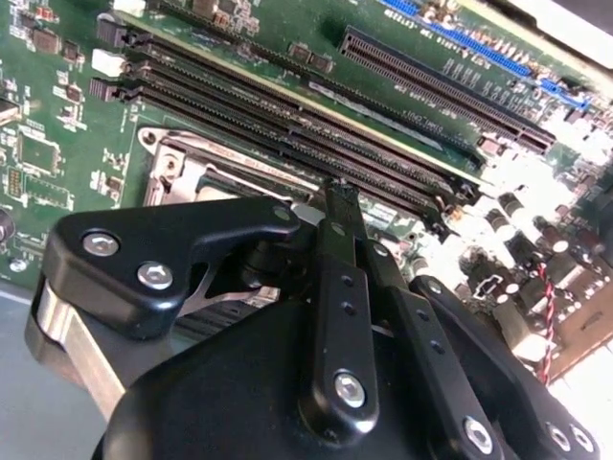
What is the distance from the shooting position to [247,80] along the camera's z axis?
0.141m

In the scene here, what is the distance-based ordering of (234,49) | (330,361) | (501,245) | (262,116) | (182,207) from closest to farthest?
(330,361) < (182,207) < (234,49) < (262,116) < (501,245)

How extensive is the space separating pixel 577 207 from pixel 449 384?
0.139 metres

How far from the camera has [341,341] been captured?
0.072m

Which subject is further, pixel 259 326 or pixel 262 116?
pixel 262 116

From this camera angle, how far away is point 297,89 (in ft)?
0.390

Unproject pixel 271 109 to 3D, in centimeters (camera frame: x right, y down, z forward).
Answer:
(-1.4, -4.7, 15.0)

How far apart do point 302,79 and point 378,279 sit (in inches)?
2.91

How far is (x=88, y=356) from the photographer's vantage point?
69 mm

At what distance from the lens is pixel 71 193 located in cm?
17.7

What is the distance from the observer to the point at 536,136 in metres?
0.142

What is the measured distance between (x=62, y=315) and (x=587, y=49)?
4.49 inches

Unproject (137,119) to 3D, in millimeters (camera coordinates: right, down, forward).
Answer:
(-70, -45, 156)

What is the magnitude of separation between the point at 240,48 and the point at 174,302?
8.5 cm

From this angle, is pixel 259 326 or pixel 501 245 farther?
pixel 501 245

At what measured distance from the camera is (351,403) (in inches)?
2.42

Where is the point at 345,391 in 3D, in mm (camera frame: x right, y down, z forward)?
(7, 27, 63)

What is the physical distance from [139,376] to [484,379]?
8.2 cm

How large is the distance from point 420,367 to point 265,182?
0.109 metres

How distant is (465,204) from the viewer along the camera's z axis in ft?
0.509

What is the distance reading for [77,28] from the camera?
0.139 meters

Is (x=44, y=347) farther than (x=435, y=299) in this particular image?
No

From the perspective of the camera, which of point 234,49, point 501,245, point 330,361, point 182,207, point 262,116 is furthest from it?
point 501,245
